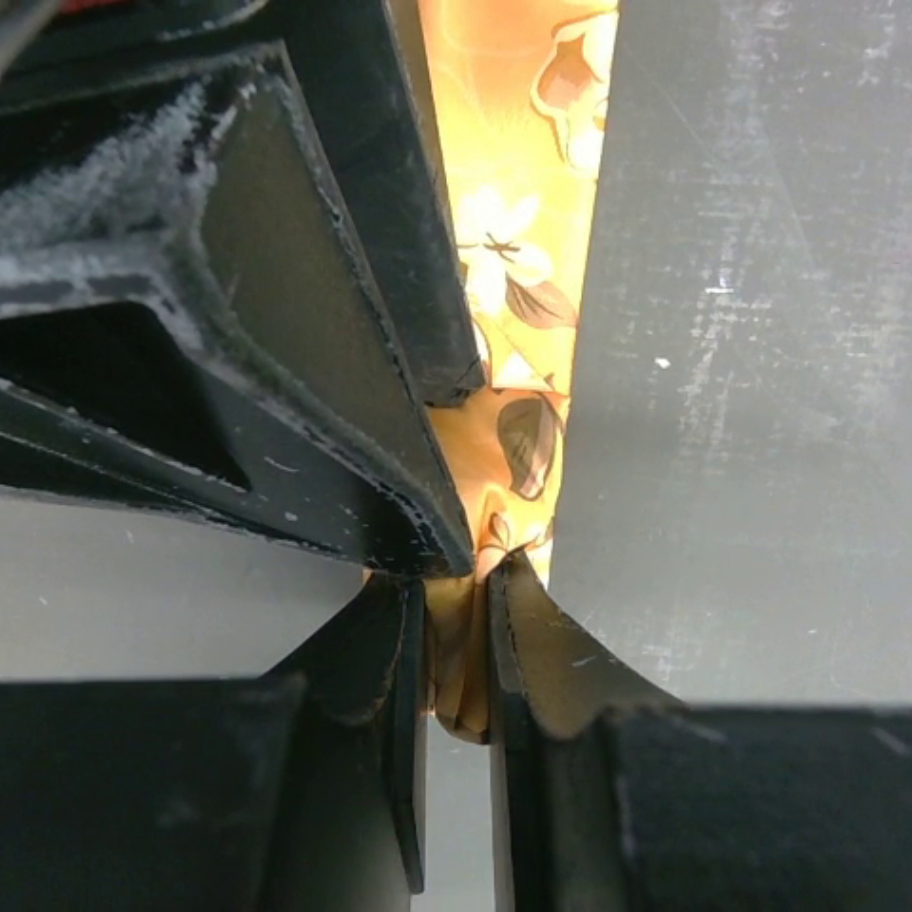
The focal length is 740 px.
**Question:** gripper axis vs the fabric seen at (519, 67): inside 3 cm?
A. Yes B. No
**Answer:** B

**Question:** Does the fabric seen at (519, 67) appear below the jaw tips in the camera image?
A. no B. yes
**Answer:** A

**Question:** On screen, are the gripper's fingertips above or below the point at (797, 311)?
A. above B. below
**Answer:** B

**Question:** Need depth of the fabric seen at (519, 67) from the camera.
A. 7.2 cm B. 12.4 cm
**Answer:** B

